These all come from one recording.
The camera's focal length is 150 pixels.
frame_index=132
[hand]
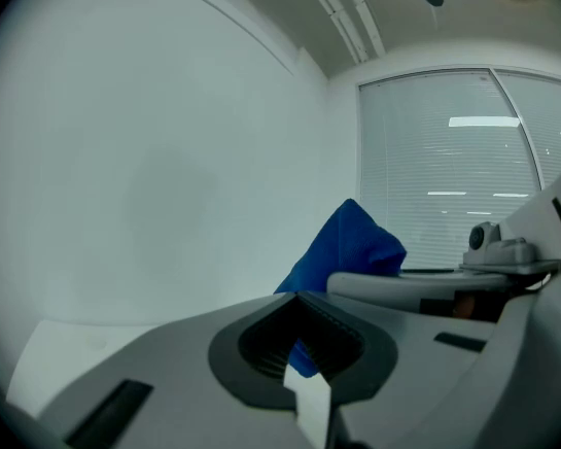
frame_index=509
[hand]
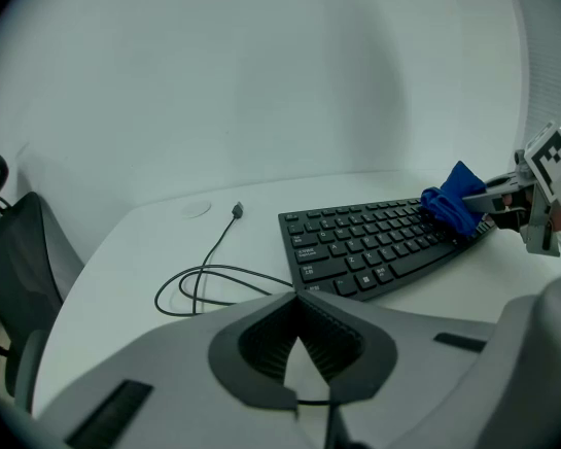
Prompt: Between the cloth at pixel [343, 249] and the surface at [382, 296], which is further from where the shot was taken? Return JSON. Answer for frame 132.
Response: {"answer": "cloth at pixel [343, 249]"}

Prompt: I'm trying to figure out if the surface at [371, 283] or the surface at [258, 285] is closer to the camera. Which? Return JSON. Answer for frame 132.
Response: {"answer": "surface at [371, 283]"}

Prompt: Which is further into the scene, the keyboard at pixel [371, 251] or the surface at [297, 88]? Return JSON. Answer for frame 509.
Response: {"answer": "surface at [297, 88]"}

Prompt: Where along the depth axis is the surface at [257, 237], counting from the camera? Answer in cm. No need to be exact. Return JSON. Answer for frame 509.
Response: {"answer_cm": 22}

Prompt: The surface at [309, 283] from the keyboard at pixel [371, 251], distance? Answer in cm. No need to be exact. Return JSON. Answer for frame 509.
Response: {"answer_cm": 8}

